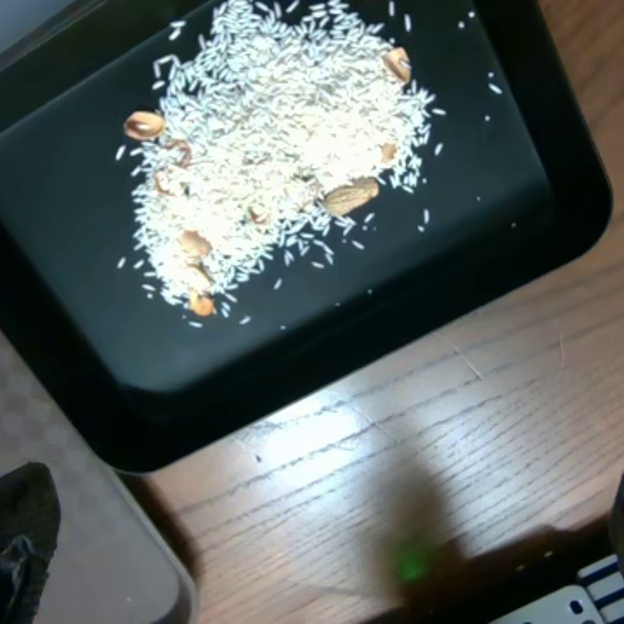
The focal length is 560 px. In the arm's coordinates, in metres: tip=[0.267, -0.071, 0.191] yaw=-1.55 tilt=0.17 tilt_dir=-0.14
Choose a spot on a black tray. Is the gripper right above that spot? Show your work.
Black tray: at (14, 188)
Going straight down, the gripper lands at: (319, 276)
Offset right in the image ~ -0.150 m
Offset up in the image ~ 0.044 m
Image right, in the arm's axes = (cos(yaw), sin(yaw)) = (cos(-1.55), sin(-1.55)) = (0.021, -1.000)
Image up, in the arm's axes = (-sin(yaw), cos(yaw)) = (1.000, 0.021)
Move = offset right * image right + offset up * image up = -0.150 * (0.021, -1.000) + 0.044 * (1.000, 0.021) = (0.041, 0.151) m
Goal = tip + move = (0.267, -0.071) + (0.041, 0.151) = (0.308, 0.080) m
Distance to move = sqrt(0.041**2 + 0.151**2) = 0.156 m
Lined up (within 0.02 m)? 0.156 >= 0.02, so no
